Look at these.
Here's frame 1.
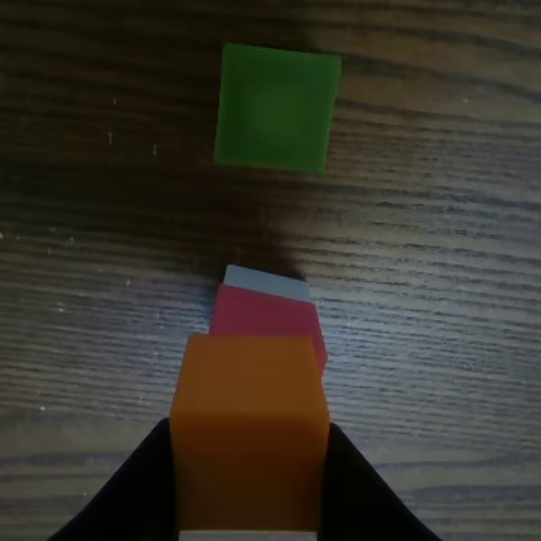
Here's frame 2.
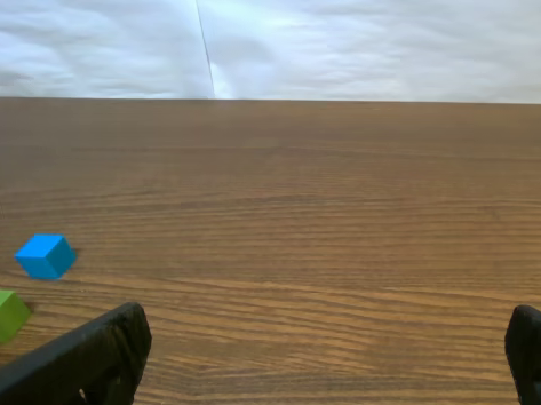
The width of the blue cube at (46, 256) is 41 mm.
